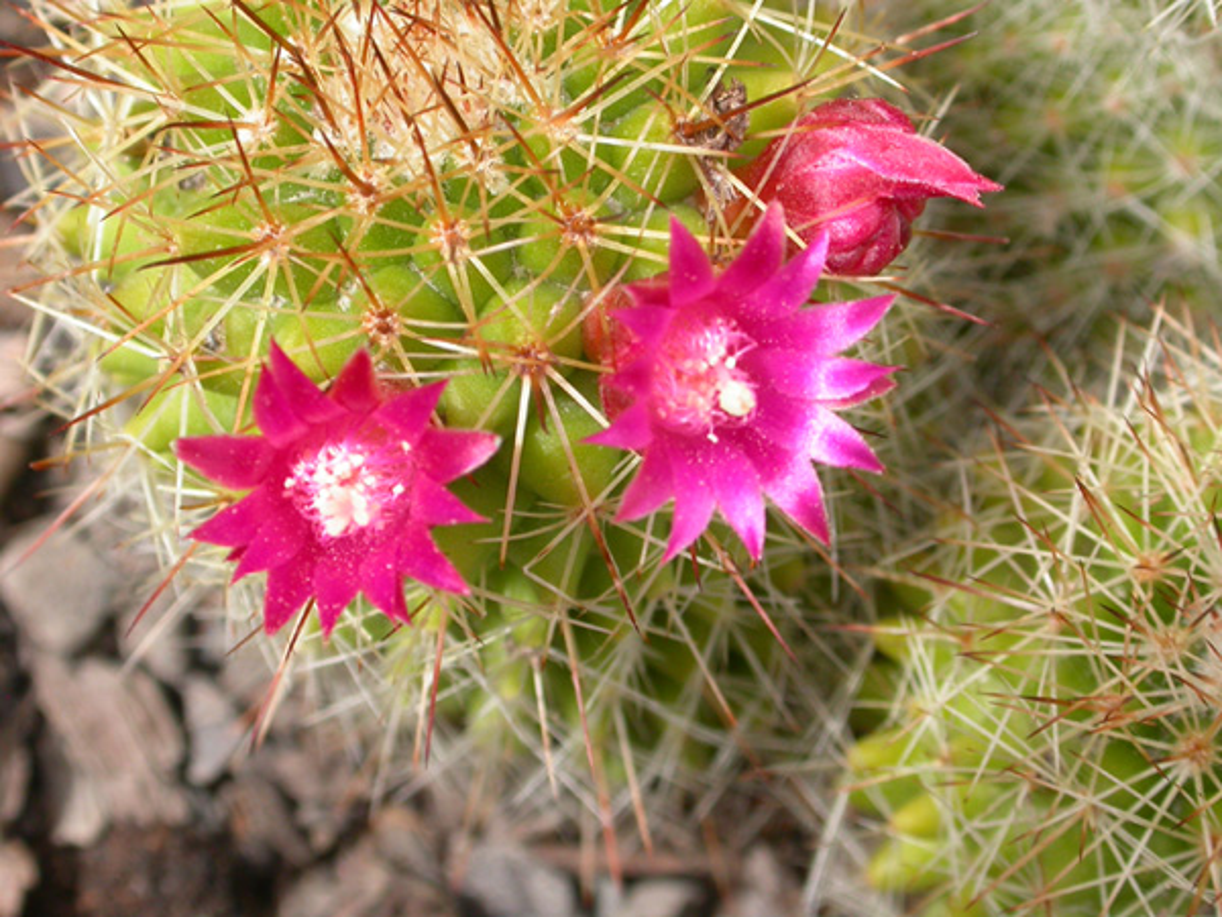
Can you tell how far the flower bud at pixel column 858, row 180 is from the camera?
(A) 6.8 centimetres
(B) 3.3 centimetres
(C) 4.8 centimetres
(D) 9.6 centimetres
D
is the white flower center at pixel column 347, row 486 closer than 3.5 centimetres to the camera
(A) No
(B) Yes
A
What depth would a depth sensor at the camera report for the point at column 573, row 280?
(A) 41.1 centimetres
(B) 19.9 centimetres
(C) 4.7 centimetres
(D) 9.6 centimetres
D
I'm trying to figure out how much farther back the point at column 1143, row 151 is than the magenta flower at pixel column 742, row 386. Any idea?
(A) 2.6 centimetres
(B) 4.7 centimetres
B
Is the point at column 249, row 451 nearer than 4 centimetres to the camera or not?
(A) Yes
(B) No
B
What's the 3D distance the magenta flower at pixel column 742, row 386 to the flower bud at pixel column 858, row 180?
1.7 centimetres
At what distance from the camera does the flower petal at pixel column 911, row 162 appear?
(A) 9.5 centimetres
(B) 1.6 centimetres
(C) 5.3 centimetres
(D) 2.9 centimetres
A
